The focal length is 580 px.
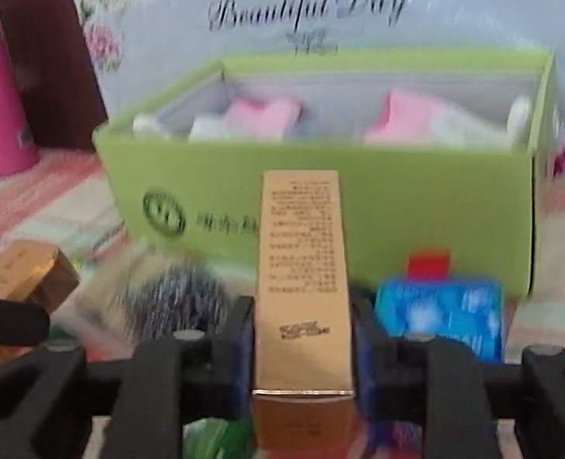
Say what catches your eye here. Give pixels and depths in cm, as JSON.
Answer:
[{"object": "gold carton", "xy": [302, 290], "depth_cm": 13.1}]

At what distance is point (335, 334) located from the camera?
121 mm

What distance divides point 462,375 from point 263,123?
377mm

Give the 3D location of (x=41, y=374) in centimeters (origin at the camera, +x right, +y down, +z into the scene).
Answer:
(-3.8, 2.3, 8.3)

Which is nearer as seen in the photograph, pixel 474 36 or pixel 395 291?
pixel 395 291

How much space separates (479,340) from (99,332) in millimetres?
204

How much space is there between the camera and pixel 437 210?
27.6 centimetres

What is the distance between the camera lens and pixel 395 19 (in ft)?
1.28

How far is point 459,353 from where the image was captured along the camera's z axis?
9.3 centimetres

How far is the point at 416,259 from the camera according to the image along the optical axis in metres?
0.27

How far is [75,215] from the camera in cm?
47.5

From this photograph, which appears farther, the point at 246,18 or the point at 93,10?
the point at 93,10

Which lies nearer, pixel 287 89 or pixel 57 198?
pixel 287 89

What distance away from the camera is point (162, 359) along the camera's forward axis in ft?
0.30

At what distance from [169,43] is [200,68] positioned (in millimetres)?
59

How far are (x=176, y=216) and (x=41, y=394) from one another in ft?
0.98

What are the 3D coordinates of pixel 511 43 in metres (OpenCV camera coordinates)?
(0.158, -0.126, 0.361)

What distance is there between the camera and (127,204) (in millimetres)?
392
